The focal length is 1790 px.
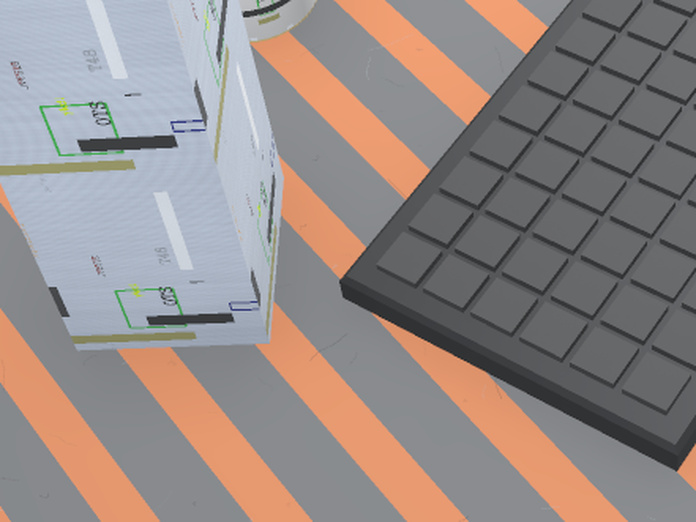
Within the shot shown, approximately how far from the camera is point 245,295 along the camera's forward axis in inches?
23.03

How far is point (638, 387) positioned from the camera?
0.560m

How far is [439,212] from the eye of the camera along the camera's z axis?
24.04 inches

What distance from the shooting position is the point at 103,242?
56.4cm

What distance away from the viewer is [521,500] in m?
0.561

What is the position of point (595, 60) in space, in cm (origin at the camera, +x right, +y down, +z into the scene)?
(9.0, -7.3, 64.4)

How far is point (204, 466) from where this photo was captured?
584mm

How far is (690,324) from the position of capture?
22.48 inches

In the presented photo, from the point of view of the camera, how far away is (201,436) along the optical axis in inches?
23.25
